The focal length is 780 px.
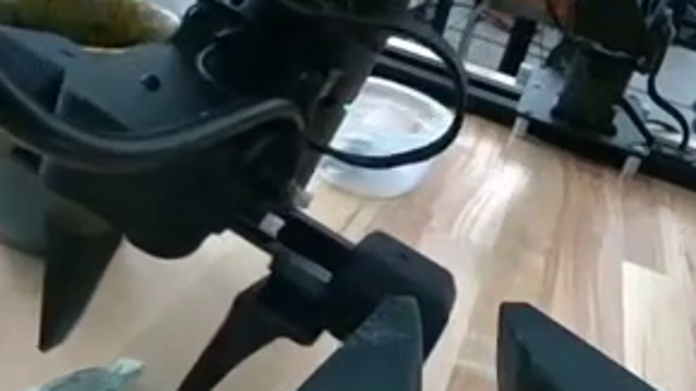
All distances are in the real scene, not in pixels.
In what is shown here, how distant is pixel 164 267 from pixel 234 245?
0.050m

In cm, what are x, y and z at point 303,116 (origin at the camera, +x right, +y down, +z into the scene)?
(-1.4, -2.5, 24.9)

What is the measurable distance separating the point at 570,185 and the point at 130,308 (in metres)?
0.426

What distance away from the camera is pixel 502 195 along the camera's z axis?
62.2cm

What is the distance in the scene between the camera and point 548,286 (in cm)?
50.6

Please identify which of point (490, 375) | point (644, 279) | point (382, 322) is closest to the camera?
point (382, 322)

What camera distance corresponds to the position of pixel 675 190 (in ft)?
2.418

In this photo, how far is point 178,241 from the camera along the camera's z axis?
0.714 feet

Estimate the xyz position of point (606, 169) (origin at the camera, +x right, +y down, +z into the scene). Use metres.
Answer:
(0.251, -0.026, 0.741)

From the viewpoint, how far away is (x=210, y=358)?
279 mm

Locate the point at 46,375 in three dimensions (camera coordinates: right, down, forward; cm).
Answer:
(-12.2, 7.3, 32.3)

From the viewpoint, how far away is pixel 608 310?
498 millimetres

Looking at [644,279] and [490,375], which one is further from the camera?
[644,279]

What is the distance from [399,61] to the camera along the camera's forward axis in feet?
2.734

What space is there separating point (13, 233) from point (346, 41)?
0.222 meters

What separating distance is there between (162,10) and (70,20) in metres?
0.048

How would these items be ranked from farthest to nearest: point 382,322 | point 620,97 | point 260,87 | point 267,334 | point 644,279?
1. point 620,97
2. point 644,279
3. point 267,334
4. point 260,87
5. point 382,322

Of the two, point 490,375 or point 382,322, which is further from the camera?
point 490,375

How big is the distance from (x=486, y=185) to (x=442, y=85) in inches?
8.02

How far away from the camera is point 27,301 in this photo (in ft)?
1.191

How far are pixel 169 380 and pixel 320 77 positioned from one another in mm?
164

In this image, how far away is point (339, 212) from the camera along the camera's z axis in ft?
1.729

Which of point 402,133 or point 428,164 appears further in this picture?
point 428,164
